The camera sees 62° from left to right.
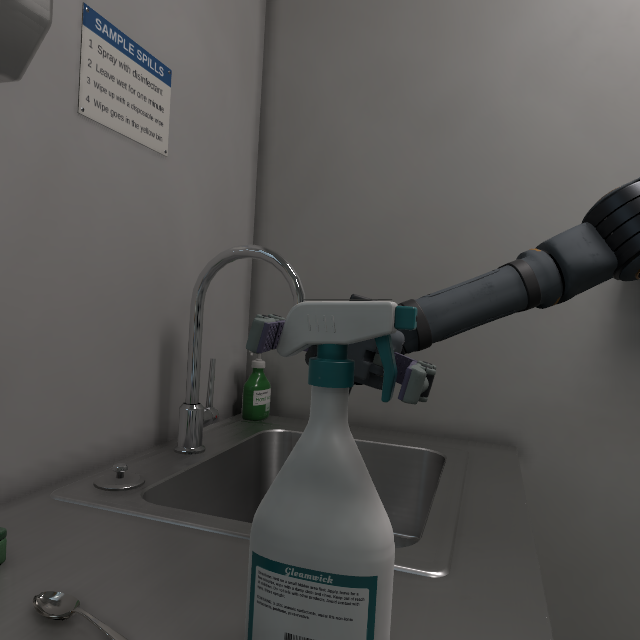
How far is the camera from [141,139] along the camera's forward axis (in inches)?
33.75

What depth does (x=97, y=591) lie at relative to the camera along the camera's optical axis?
0.471 metres

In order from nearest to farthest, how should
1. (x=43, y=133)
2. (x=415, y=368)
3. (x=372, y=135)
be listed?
(x=415, y=368) < (x=43, y=133) < (x=372, y=135)

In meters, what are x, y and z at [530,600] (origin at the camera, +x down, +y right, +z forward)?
(0.263, 0.197, 0.498)

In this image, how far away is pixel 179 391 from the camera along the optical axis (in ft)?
3.323

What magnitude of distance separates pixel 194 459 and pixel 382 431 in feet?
1.479

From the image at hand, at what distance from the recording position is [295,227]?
1246 millimetres

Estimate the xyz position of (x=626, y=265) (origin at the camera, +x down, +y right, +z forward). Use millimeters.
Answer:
(-59, 329, 570)

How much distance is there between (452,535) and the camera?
627 mm

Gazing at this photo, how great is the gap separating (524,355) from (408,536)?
1.414 feet

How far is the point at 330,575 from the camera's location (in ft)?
1.160

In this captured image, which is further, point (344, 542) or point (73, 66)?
point (73, 66)

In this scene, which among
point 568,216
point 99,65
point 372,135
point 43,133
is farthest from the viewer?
point 372,135

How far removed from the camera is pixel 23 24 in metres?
0.499

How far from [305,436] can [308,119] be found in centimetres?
101.9

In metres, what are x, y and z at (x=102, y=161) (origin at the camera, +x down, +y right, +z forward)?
(-0.233, -0.319, 0.780)

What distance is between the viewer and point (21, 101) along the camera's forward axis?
643 millimetres

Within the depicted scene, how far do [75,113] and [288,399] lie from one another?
0.752 metres

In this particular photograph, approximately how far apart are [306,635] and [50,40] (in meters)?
0.734

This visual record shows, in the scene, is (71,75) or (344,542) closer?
(344,542)

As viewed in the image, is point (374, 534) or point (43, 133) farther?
point (43, 133)

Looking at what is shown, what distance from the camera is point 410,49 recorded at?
3.811ft

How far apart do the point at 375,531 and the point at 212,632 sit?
0.574 ft
